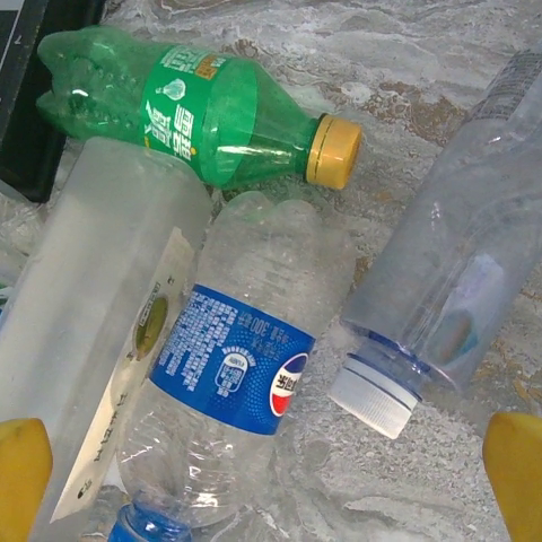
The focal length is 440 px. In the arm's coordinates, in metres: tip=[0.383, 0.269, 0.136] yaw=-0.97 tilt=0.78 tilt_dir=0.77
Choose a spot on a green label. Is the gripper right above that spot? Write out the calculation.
Green label: at (180, 81)
Where the gripper would land: (309, 429)
Offset right in the image ≈ -0.043 m
Offset up in the image ≈ 0.141 m
Image right, in the arm's axes = (cos(yaw), sin(yaw)) = (cos(-0.97), sin(-0.97)) = (0.565, -0.825)
Image up, in the arm's axes = (-sin(yaw), cos(yaw)) = (0.825, 0.565)
Move = offset right * image right + offset up * image up = -0.043 * (0.565, -0.825) + 0.141 * (0.825, 0.565) = (0.092, 0.115) m
Target = tip + move = (0.383, 0.269) + (0.092, 0.115) = (0.475, 0.384) m
Distance to move = sqrt(0.092^2 + 0.115^2) = 0.147 m
Lined up (within 0.02 m)? 0.147 >= 0.02, so no
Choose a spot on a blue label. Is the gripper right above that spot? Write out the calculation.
Blue label: at (233, 360)
Where the gripper would land: (309, 429)
Offset right in the image ≈ -0.021 m
Offset up in the image ≈ 0.024 m
Image right, in the arm's axes = (cos(yaw), sin(yaw)) = (cos(-0.97), sin(-0.97)) = (0.565, -0.825)
Image up, in the arm's axes = (-sin(yaw), cos(yaw)) = (0.825, 0.565)
Move = offset right * image right + offset up * image up = -0.021 * (0.565, -0.825) + 0.024 * (0.825, 0.565) = (0.008, 0.031) m
Target = tip + move = (0.383, 0.269) + (0.008, 0.031) = (0.391, 0.300) m
Distance to move = sqrt(0.008^2 + 0.031^2) = 0.032 m
Lined up (within 0.02 m)? 0.032 >= 0.02, so no
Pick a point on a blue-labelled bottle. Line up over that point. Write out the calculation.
Blue-labelled bottle: at (276, 268)
Where the gripper would land: (309, 429)
Offset right in the image ≈ -0.005 m
Offset up in the image ≈ 0.057 m
Image right, in the arm's axes = (cos(yaw), sin(yaw)) = (cos(-0.97), sin(-0.97)) = (0.565, -0.825)
Image up, in the arm's axes = (-sin(yaw), cos(yaw)) = (0.825, 0.565)
Move = offset right * image right + offset up * image up = -0.005 * (0.565, -0.825) + 0.057 * (0.825, 0.565) = (0.044, 0.036) m
Target = tip + move = (0.383, 0.269) + (0.044, 0.036) = (0.427, 0.305) m
Distance to move = sqrt(0.044^2 + 0.036^2) = 0.057 m
Lined up already (within 0.02 m)? 0.057 >= 0.02, so no
